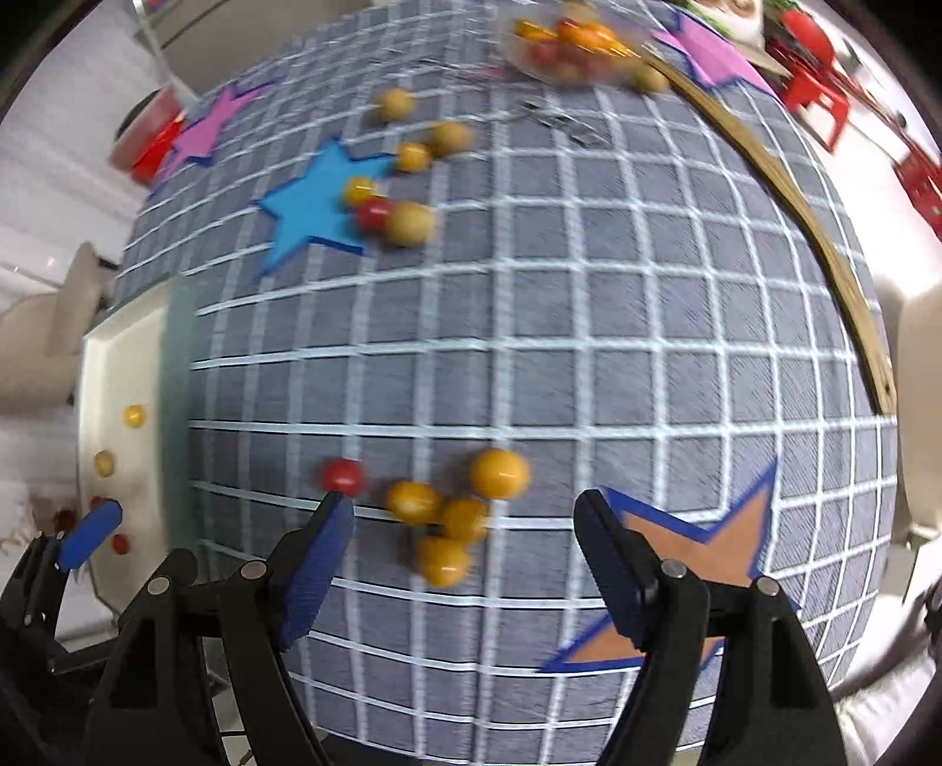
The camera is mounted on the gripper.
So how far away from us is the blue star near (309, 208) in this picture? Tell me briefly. Looks like 21.2 centimetres.
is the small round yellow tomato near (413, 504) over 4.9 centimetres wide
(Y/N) N.
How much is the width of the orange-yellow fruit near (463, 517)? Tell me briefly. roughly 2.0 centimetres
